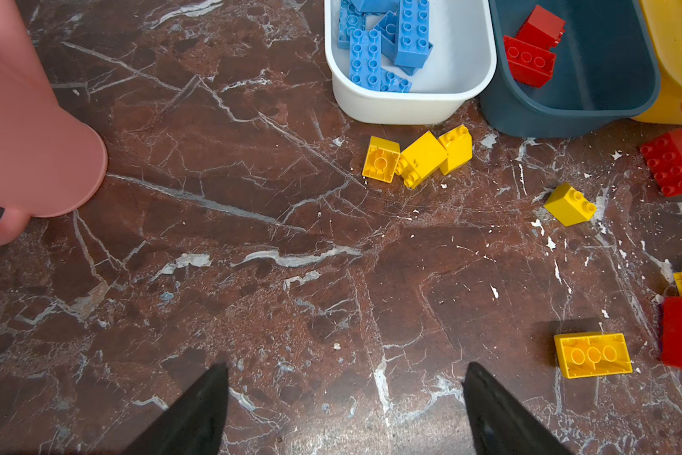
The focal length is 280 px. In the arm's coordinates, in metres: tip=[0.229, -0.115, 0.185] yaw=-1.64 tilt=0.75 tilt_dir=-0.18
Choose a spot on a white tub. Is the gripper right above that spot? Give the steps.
White tub: pixel (455, 76)
Spot straight below the gripper: (327, 331)
Gap right in the picture ≈ 0.143 m
Gap up in the picture ≈ 0.255 m
Picture right, in the arm's axes = (cos(yaw), sin(yaw)) = (cos(-1.64), sin(-1.64)) = (-0.069, -0.998)
Picture up, in the arm's axes = (-sin(yaw), cos(yaw)) = (0.998, -0.069)
Move = gap right × picture right + gap up × picture up = 0.143 × (-0.069, -0.998) + 0.255 × (0.998, -0.069) = (0.245, -0.160) m
Target = tip + move = (0.229, -0.115) + (0.245, -0.160) = (0.474, -0.275) m
Distance to move = √(0.245² + (-0.160)²) = 0.293 m
Lined up (within 0.02 m)? 0.293 ≥ 0.02, so no
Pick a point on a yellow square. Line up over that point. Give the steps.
Yellow square: pixel (457, 142)
Spot straight below the gripper: (327, 331)
Gap right in the picture ≈ 0.130 m
Gap up in the picture ≈ 0.168 m
Picture right, in the arm's axes = (cos(yaw), sin(yaw)) = (cos(-1.64), sin(-1.64)) = (-0.069, -0.998)
Picture up, in the arm's axes = (-sin(yaw), cos(yaw)) = (0.998, -0.069)
Move = gap right × picture right + gap up × picture up = 0.130 × (-0.069, -0.998) + 0.168 × (0.998, -0.069) = (0.159, -0.141) m
Target = tip + move = (0.229, -0.115) + (0.159, -0.141) = (0.388, -0.256) m
Distance to move = √(0.159² + (-0.141)²) = 0.213 m
Lined up to begin with (within 0.02 m)? 0.213 ≥ 0.02, so no
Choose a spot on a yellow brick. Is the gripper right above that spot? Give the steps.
Yellow brick: pixel (567, 204)
Spot straight below the gripper: (327, 331)
Gap right in the picture ≈ 0.241 m
Gap up in the picture ≈ 0.112 m
Picture right, in the arm's axes = (cos(yaw), sin(yaw)) = (cos(-1.64), sin(-1.64)) = (-0.069, -0.998)
Picture up, in the arm's axes = (-sin(yaw), cos(yaw)) = (0.998, -0.069)
Move = gap right × picture right + gap up × picture up = 0.241 × (-0.069, -0.998) + 0.112 × (0.998, -0.069) = (0.095, -0.248) m
Target = tip + move = (0.229, -0.115) + (0.095, -0.248) = (0.324, -0.363) m
Distance to move = √(0.095² + (-0.248)²) = 0.266 m
Lined up (within 0.02 m)? 0.266 ≥ 0.02, so no
